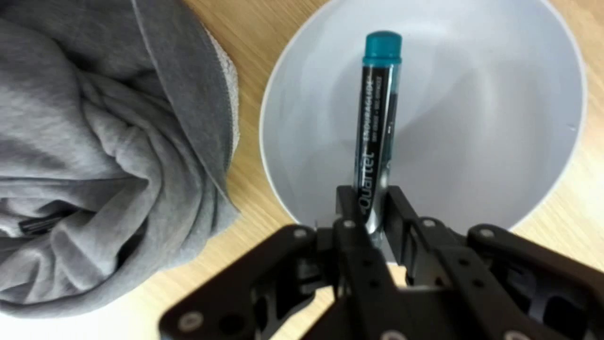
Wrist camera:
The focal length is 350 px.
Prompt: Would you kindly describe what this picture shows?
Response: A black gripper holds a Quartet marker with a teal cap above a round white dish, with a crumpled grey cloth beside it on a light wooden surface.

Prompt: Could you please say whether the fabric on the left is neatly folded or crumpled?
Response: Loosely crumpled

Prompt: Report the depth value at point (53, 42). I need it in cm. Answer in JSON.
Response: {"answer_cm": 20}

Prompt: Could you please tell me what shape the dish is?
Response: Round

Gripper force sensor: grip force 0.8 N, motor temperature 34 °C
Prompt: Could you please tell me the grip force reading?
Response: The grip force reading is 0.8 N.

